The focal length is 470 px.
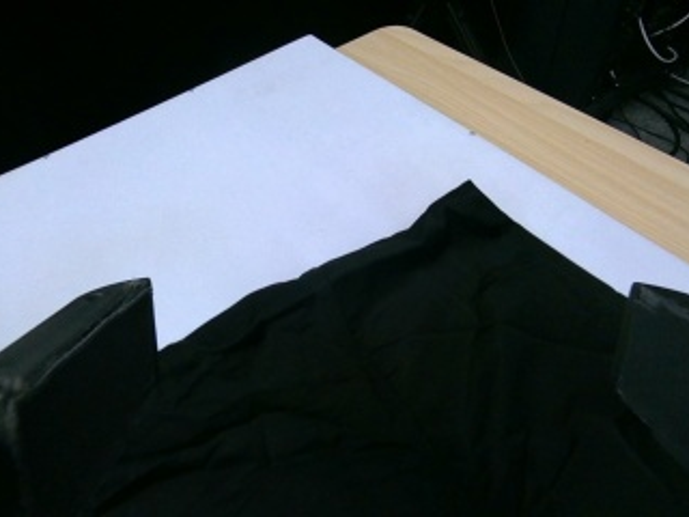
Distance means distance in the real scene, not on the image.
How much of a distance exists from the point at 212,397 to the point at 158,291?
8.2cm

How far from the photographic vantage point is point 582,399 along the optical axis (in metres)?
0.20

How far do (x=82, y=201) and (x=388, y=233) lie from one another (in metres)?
0.21

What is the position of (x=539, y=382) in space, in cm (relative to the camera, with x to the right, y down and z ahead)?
(8.6, 5.5, 20.7)

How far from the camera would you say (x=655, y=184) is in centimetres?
30.6

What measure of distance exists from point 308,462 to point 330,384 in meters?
0.03

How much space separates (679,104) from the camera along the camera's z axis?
133.4 cm

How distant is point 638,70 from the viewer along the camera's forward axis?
1.24 metres

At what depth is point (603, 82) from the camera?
1.24 metres

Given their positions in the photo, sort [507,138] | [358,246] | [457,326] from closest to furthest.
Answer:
1. [457,326]
2. [358,246]
3. [507,138]

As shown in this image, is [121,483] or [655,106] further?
[655,106]

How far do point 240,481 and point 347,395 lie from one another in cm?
5.7

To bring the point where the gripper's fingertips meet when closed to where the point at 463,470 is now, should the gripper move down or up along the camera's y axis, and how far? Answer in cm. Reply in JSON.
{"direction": "down", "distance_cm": 7.7}

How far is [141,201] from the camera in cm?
31.4

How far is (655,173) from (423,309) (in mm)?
202

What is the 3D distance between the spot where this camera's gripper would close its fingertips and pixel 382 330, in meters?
0.12

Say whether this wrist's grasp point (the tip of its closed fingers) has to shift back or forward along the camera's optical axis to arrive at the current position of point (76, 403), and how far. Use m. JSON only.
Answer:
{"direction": "back", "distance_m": 0.050}

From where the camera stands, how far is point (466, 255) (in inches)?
9.99

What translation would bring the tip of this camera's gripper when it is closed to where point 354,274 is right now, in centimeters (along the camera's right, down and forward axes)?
(-0.2, 0.2, 12.4)

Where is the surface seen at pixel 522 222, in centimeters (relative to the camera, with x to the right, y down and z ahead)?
(10.1, -2.0, 26.8)

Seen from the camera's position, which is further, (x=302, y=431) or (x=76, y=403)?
(x=302, y=431)

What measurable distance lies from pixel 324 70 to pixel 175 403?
293 millimetres

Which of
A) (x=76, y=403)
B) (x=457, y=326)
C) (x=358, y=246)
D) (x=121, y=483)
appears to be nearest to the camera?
(x=76, y=403)

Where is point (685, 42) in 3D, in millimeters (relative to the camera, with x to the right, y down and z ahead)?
(906, -575, 1247)

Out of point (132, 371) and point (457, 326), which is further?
point (457, 326)

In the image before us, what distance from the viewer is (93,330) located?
0.221 feet

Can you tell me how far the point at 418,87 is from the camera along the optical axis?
1.311ft
